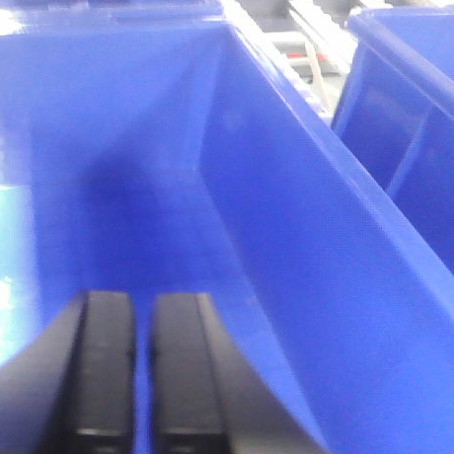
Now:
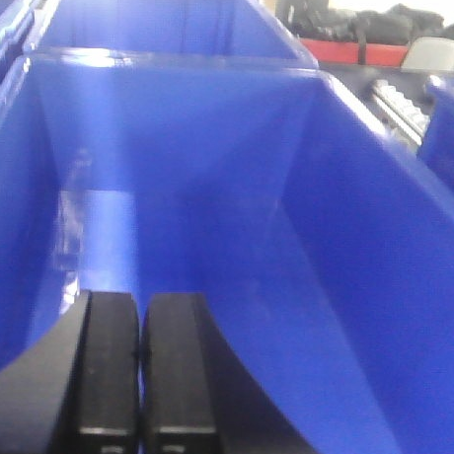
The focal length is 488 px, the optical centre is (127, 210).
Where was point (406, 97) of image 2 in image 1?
[324, 11]
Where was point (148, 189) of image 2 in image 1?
[44, 177]
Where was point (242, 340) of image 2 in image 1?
hidden
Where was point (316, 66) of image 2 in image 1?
[222, 11]
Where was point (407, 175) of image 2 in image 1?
[337, 171]
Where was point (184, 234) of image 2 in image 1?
[91, 233]
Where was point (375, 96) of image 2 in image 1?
[291, 10]
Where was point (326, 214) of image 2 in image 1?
[247, 197]
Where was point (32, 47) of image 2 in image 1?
out of view
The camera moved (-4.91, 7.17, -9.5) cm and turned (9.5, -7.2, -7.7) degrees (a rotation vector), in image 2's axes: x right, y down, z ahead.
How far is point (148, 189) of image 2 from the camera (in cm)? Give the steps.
In image 1: (44, 177)
Lens distortion: small
Corrected for the turn = (44, 177) rotated by (-9.5, 7.2, 7.7) degrees = (106, 251)
Disparity in y = 251 - 189 = 62 px
Pixels from centre = 251 - 210 = 41 px
Depth = (focal length * move down - pixels from centre * move ahead) / disparity = (488 * 7.17 - 41 * (-9.5)) / 62 = (3498.96 - (-389.5)) / 62 = 3888.46 / 62 = 62.7 cm
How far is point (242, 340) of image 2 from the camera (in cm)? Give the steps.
In image 1: hidden, so can't triangulate
Estimated depth ≈ 44.1 cm
